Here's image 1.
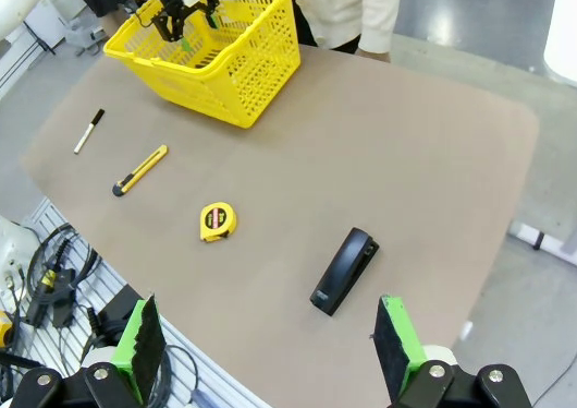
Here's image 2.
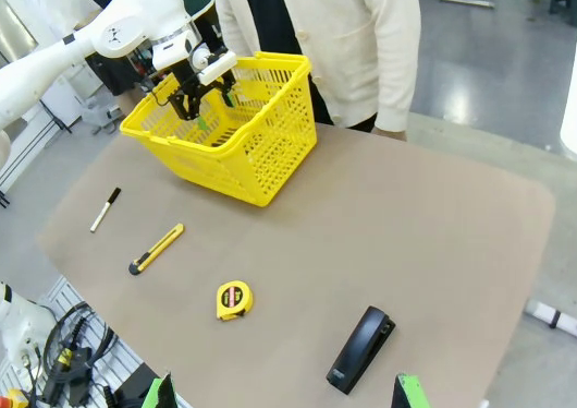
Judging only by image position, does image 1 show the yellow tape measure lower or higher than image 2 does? higher
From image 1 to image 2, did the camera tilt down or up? up
